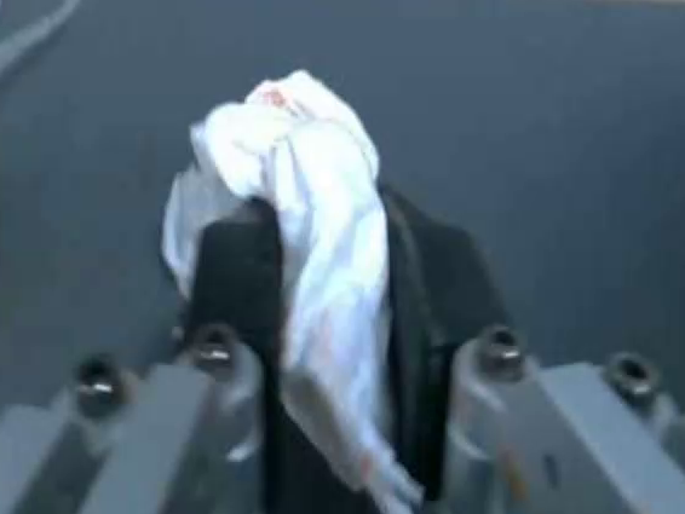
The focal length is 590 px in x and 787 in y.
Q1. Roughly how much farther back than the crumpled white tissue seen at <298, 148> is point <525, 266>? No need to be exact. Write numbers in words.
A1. four centimetres

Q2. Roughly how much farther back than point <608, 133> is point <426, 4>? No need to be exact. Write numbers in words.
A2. three centimetres

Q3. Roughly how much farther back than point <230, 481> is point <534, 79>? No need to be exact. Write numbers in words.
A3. twelve centimetres

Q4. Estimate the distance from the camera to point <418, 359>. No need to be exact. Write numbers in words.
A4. nine centimetres

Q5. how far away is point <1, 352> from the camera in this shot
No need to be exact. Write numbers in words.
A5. twelve centimetres

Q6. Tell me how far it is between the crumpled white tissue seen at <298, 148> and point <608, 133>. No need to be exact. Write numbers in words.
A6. twelve centimetres

